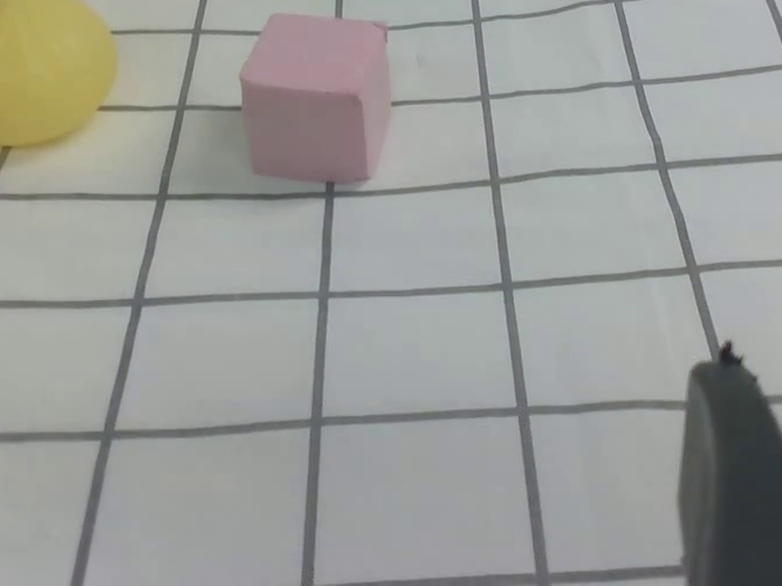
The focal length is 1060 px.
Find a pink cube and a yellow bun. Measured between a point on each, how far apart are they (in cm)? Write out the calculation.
Pink cube: at (315, 75), depth ≈ 28.8 cm
Yellow bun: at (13, 69), depth ≈ 29.3 cm
Gap in the image plane ≈ 8.3 cm
Depth gap = 29.3 - 28.8 = 0.5 cm
Distance = sqrt(gap in the image plane^2 + depth gap^2) = sqrt(8.3^2 + 0.5^2) = 8.3 cm
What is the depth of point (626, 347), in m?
0.26
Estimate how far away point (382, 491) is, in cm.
23.5
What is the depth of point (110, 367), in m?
0.26
